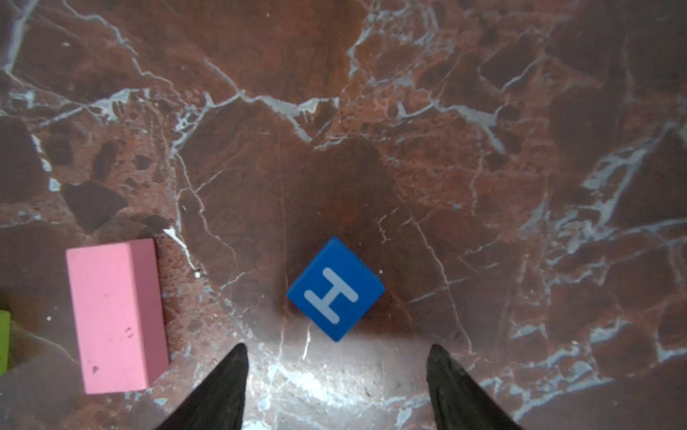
Moving the pink block @ [113, 272] away from the photo's centre by pushing: which side is the pusher on, left or right? right
Answer false or true: the blue cube @ [337, 288] is to the left of the pink block @ [113, 272]. false
